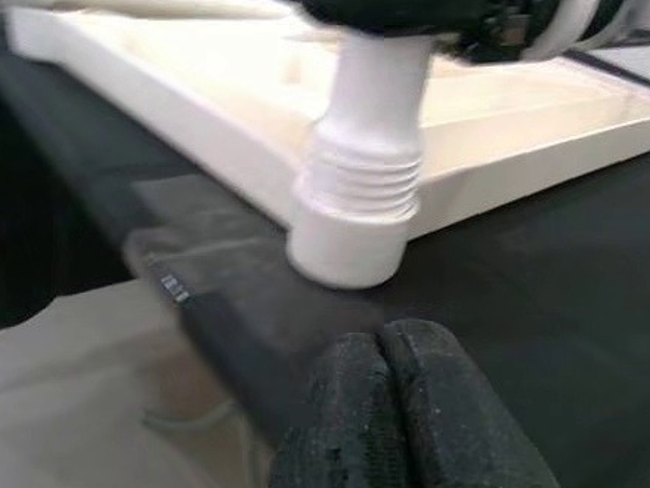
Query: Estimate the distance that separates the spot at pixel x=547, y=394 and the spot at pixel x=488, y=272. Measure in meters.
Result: Approximately 0.081 meters.
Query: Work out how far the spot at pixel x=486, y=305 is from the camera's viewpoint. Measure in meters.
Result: Approximately 0.267 meters.
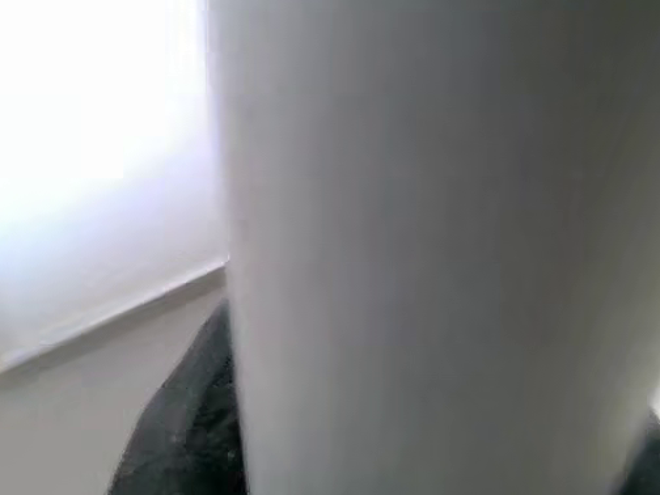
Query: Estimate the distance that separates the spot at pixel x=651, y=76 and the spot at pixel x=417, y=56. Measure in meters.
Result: Approximately 0.019 meters.
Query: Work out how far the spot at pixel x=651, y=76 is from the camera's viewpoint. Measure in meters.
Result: Approximately 0.042 meters.
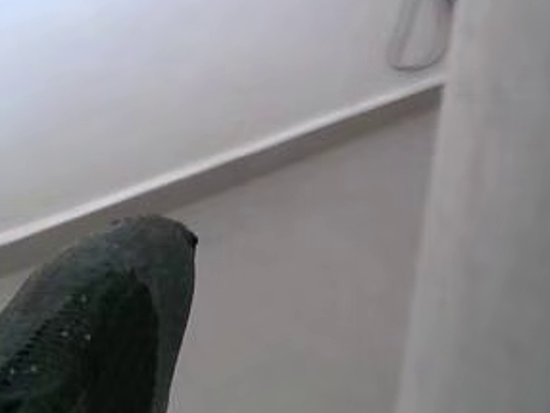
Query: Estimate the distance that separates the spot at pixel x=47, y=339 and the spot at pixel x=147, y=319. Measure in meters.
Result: Approximately 0.013 meters.
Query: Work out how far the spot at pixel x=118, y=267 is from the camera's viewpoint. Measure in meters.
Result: Approximately 0.085 meters.
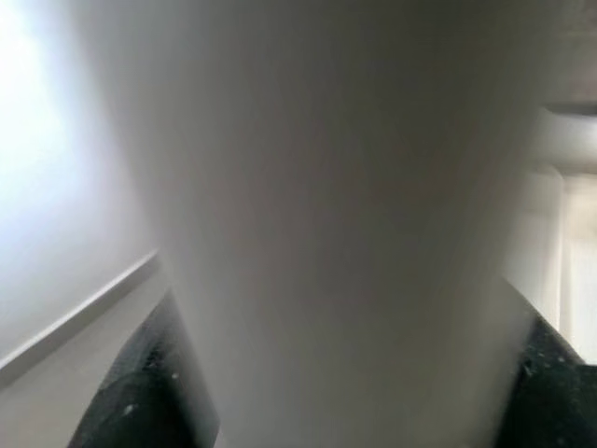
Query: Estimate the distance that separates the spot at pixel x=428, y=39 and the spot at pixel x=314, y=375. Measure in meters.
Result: Approximately 0.060 meters.
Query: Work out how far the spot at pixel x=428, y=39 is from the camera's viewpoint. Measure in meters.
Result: Approximately 0.047 meters.
